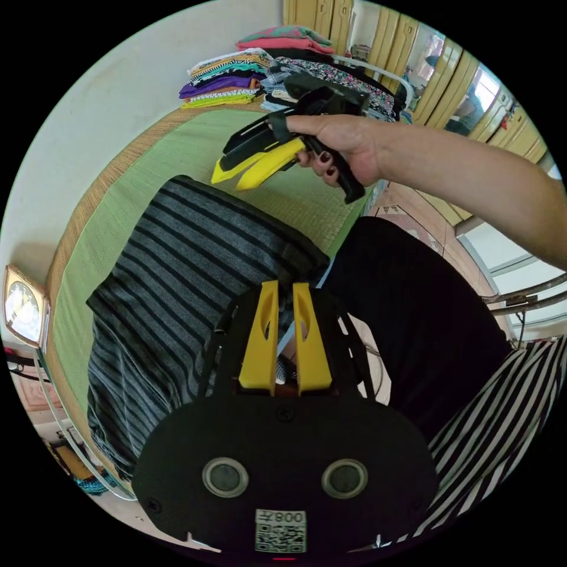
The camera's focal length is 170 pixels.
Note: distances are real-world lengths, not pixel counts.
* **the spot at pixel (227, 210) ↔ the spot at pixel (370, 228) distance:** 21 cm
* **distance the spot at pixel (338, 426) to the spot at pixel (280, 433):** 2 cm
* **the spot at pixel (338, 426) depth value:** 4 cm
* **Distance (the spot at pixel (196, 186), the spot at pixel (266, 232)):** 15 cm
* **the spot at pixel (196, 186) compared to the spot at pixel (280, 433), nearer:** The spot at pixel (280, 433)
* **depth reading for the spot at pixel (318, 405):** 5 cm
